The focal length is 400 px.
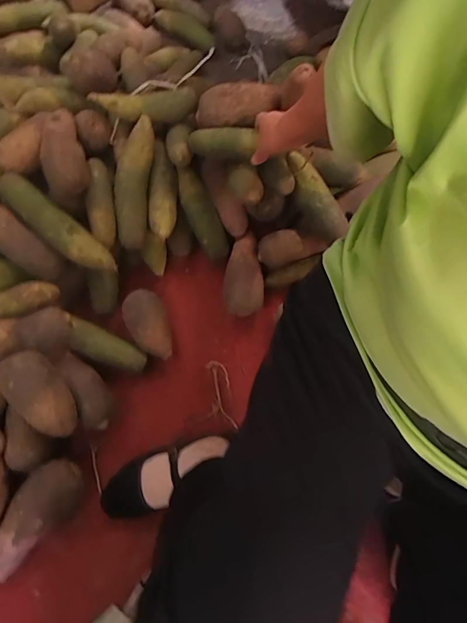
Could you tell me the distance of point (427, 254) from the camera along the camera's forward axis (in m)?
0.224

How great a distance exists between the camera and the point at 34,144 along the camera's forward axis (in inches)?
27.13

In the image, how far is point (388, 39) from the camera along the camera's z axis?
19.0 centimetres

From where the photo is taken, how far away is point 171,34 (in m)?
1.061

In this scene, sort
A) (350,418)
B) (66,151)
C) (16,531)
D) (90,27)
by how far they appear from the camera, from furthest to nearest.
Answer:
(90,27)
(66,151)
(16,531)
(350,418)

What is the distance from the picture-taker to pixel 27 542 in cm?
57.1

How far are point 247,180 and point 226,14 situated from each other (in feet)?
2.374

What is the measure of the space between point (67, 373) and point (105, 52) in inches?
25.31

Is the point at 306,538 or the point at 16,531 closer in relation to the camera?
the point at 306,538

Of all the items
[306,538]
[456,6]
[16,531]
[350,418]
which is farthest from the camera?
[16,531]

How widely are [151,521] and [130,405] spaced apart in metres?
0.195

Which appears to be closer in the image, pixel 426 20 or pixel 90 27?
pixel 426 20

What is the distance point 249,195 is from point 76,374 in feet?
1.364

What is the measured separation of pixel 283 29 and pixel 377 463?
47.51 inches

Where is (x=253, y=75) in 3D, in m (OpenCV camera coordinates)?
(0.053, -0.633, 1.061)

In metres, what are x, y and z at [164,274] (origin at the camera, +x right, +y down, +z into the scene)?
(-0.138, -0.074, 0.788)

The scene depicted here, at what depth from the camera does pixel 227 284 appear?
0.735 metres

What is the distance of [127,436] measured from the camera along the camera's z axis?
0.696 meters

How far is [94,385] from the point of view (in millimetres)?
644

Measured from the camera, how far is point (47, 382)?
59.4 cm

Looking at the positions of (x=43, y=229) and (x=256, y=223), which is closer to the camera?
(x=43, y=229)

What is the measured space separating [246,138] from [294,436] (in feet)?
1.718

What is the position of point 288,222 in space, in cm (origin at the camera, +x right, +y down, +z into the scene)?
(11.4, -18.5, 81.9)
